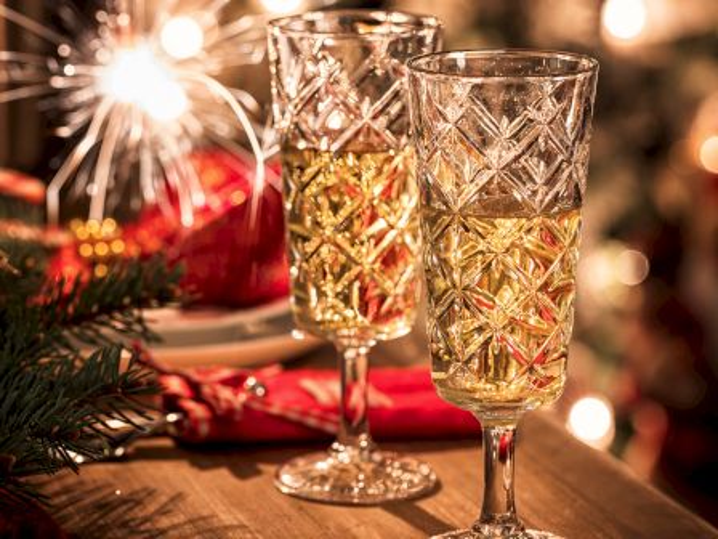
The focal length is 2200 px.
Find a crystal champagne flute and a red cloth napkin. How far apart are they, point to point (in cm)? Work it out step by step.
Crystal champagne flute: at (351, 222), depth: about 85.4 cm
Red cloth napkin: at (305, 405), depth: about 91.8 cm
Gap in the image plane: about 7.7 cm
Depth gap = 91.8 - 85.4 = 6.4 cm
Total distance = sqrt(gap in the image plane^2 + depth gap^2) = sqrt(7.7^2 + 6.4^2) = 10.0 cm
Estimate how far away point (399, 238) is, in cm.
85.8
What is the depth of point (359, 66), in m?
0.848
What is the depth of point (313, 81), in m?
0.852
